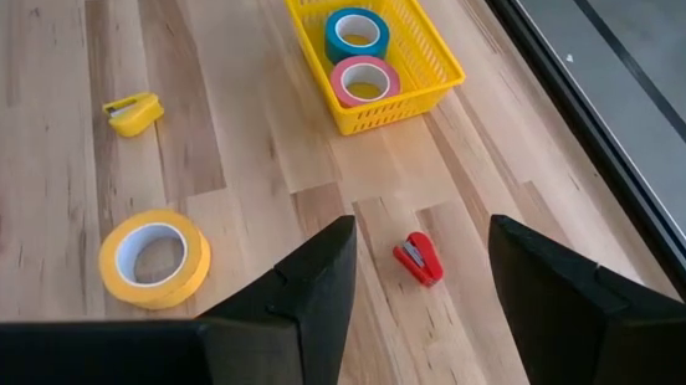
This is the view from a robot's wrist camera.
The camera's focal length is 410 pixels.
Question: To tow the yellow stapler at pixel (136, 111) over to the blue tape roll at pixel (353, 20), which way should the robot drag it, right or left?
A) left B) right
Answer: B

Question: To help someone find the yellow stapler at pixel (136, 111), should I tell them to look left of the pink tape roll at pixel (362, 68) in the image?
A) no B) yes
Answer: B

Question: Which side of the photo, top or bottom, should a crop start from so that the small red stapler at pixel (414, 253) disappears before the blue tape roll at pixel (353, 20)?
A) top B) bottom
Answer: B

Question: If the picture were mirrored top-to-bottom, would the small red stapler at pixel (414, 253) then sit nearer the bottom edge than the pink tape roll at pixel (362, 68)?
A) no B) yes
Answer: A

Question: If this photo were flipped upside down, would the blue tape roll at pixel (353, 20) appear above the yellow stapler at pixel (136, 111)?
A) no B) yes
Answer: A

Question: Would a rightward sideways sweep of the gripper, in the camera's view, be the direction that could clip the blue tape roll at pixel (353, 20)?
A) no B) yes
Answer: A

